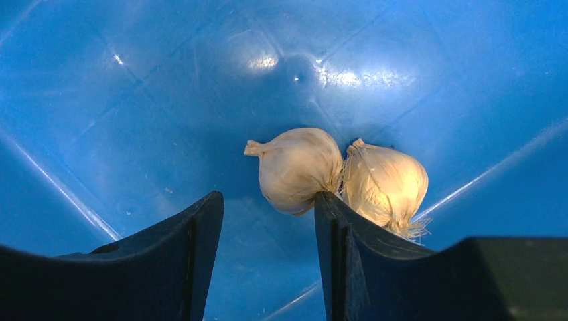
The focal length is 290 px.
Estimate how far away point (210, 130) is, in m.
0.174
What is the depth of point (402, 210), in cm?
14.5
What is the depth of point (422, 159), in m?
0.179
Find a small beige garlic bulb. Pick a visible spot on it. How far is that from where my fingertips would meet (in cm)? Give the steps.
Where the fingertips would meet: at (268, 197), depth ≈ 14.9 cm
Small beige garlic bulb: at (301, 167), depth ≈ 14.1 cm
Ahead = object depth - fingertip depth = 14.1 - 14.9 = -0.8 cm
Right of the fingertips ≈ 1.6 cm
Down from the fingertips ≈ -1.5 cm
Total distance = √(ahead² + right² + down²) = √((-0.8)² + 1.6² + (-1.5)²) = 2.3 cm
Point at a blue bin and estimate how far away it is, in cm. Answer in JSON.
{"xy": [145, 83], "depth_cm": 16.6}
